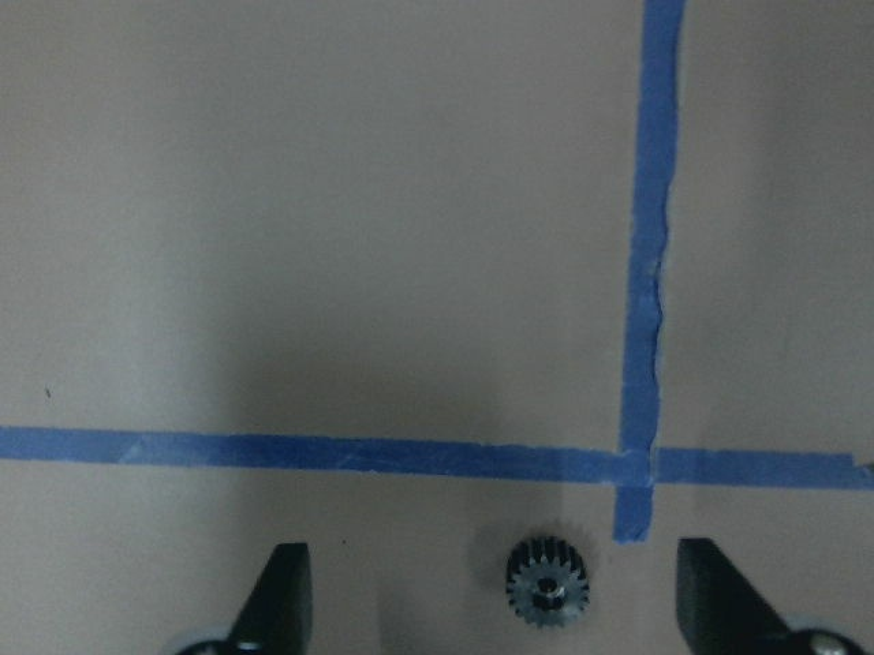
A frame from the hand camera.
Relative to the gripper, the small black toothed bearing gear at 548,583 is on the right.
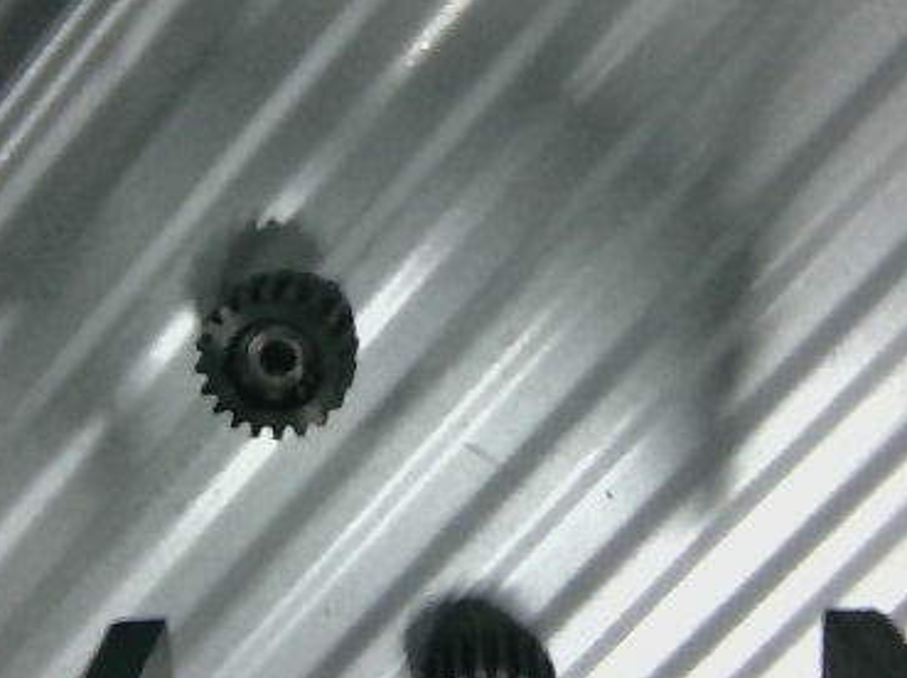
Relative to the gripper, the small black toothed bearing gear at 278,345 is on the left.
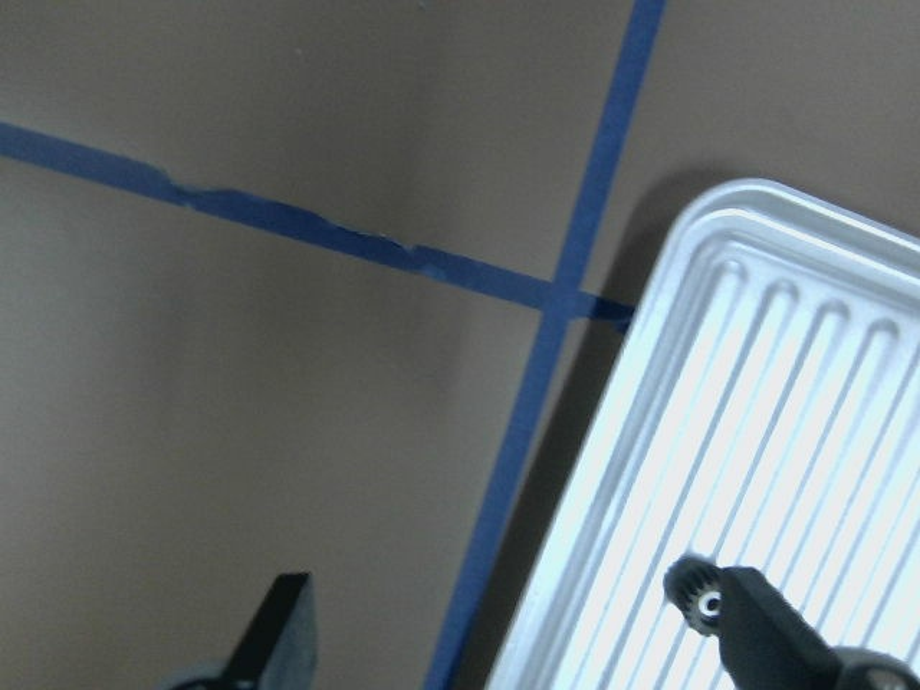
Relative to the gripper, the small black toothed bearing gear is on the right.
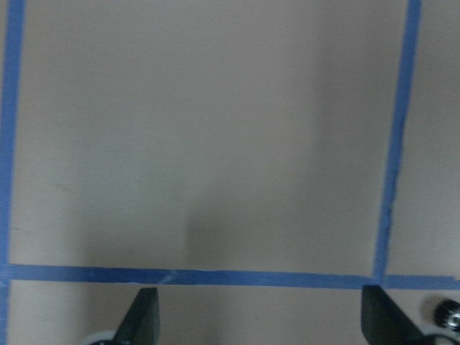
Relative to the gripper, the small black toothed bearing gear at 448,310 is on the right.
